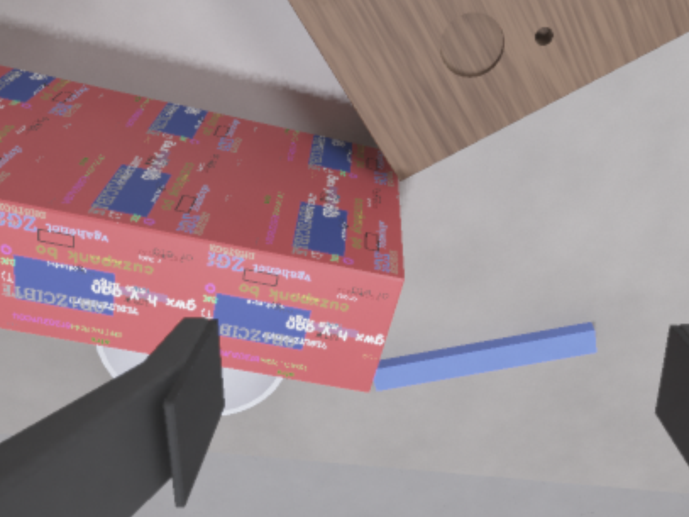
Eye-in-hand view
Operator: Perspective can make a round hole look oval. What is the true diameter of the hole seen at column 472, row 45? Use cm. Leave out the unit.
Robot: 2.4
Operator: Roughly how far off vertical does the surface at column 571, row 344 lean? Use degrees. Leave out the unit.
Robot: 90
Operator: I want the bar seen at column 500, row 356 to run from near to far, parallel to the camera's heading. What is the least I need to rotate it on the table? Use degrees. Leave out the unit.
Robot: 72
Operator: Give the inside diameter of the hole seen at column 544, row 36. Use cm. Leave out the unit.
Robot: 0.7
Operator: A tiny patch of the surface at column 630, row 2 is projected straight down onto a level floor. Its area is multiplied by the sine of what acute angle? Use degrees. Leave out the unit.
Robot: 90
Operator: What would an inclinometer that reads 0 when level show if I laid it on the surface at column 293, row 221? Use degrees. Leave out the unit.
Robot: 90
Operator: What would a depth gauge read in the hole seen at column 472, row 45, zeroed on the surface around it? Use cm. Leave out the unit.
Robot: 0.4
